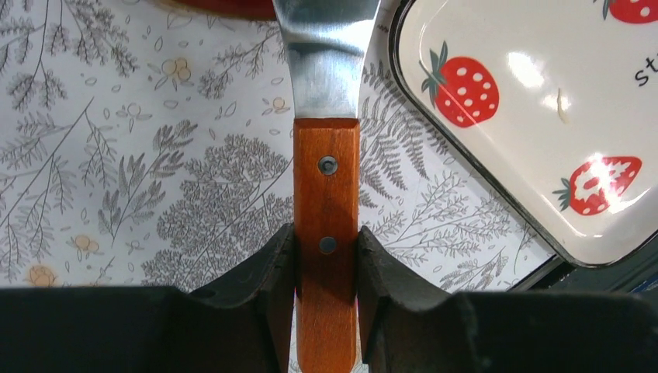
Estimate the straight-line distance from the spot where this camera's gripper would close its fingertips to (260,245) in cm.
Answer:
11.8

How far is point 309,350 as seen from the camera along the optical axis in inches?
5.39

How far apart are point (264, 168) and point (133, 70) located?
103 mm

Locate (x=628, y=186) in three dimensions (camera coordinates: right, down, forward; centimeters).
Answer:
(23.6, -0.2, 26.1)

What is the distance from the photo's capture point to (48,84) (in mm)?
208

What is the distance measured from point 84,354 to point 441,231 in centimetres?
25.7

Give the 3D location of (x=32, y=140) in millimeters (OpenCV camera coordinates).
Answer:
(-196, -33, 217)

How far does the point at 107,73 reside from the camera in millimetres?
209

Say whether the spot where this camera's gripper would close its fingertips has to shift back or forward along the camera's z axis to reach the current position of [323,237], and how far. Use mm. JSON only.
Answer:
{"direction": "back", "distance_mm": 27}

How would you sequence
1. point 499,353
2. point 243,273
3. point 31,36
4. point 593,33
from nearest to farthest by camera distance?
point 499,353, point 243,273, point 31,36, point 593,33

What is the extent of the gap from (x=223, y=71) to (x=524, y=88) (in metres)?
0.206

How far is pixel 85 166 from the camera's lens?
0.739 ft

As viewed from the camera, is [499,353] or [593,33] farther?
[593,33]

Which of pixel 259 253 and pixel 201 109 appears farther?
pixel 201 109

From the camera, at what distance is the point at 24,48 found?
0.662 ft

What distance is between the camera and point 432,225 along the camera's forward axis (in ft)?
0.854

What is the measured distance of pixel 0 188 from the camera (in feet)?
0.738

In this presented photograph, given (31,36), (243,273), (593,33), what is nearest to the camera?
(243,273)

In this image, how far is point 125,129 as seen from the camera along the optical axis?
0.722 ft

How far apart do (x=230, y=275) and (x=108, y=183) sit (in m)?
0.193

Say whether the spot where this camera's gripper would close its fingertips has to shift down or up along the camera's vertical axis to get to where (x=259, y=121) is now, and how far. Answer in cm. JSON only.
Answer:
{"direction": "up", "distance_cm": 6.5}

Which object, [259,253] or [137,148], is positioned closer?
[259,253]

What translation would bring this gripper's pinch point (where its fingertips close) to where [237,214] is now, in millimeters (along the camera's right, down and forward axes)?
(-66, -1, 95)

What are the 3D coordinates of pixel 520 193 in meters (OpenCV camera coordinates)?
(0.145, 0.003, 0.254)

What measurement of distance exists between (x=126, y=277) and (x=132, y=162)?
0.091 meters

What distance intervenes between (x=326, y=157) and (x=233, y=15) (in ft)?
0.436

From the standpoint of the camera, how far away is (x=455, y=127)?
226mm
